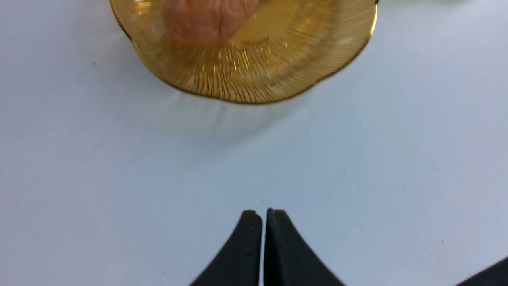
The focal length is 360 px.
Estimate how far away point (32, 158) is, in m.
0.356
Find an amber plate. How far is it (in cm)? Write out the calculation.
Position in the image: (254, 80)
Edge pixels: (136, 52), (360, 52)
Span in pixels = 360 - 136 = 224 px
Actual span ≈ 21.3 cm
Depth = focal length × actual span / span in pixels = 360 × 21.3 / 224 = 34.2 cm
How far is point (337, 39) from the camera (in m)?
0.366
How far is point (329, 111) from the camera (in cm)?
37.5
